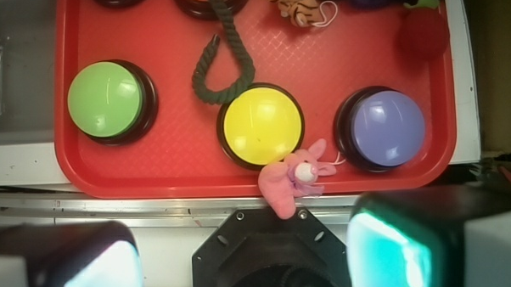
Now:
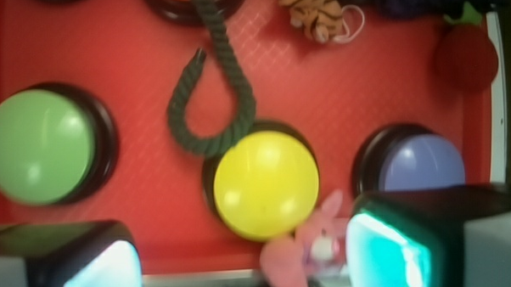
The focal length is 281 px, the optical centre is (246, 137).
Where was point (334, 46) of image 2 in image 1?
[314, 30]
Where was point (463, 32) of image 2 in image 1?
[417, 13]
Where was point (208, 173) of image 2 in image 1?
[220, 118]
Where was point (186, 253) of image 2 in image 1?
[205, 184]
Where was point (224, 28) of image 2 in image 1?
[232, 19]
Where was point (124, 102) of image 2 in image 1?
[162, 74]
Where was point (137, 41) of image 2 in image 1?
[172, 32]
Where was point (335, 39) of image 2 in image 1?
[314, 24]
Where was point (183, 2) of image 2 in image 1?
[203, 2]
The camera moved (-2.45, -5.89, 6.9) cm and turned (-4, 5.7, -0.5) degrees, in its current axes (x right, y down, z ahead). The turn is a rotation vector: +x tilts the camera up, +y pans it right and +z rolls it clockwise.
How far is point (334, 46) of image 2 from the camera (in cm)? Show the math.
Match in image 1: (314, 30)
Lens distortion: small
Corrected for the turn = (314, 30) rotated by (4, -5.7, 0.5) degrees = (288, 10)
Disparity in x = 288 − 334 = -46 px
Pixels from centre = 288 − 246 = 42 px
Depth = (focal length × move right − pixels from centre × move ahead) / disparity = (281 × (-2.45) − 42 × 6.9) / (-46) = (-688.45 − 289.8) / (-46) = -978.25 / (-46) = 21.3 cm
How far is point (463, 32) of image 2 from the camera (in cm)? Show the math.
Match in image 1: (417, 13)
Lens distortion: too large to triangulate
Depth ≈ 20.3 cm
